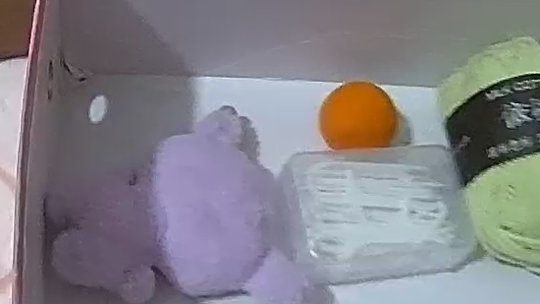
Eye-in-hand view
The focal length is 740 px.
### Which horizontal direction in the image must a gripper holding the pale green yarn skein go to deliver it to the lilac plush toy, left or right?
Left

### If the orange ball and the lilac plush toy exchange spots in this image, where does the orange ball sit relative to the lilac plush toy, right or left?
Left

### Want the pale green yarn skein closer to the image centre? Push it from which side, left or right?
Right

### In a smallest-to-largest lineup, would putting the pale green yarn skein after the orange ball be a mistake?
No

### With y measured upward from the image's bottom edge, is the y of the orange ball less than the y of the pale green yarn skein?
No

